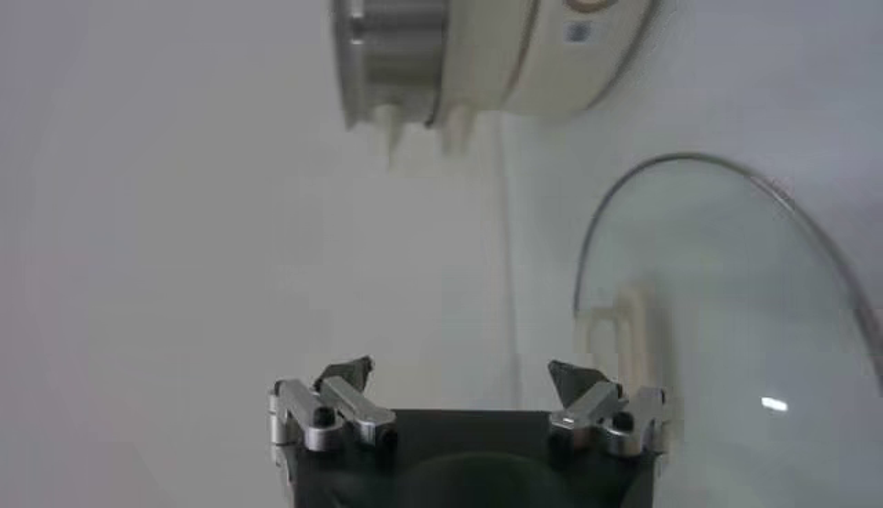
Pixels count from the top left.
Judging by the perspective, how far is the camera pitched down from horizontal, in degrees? 10
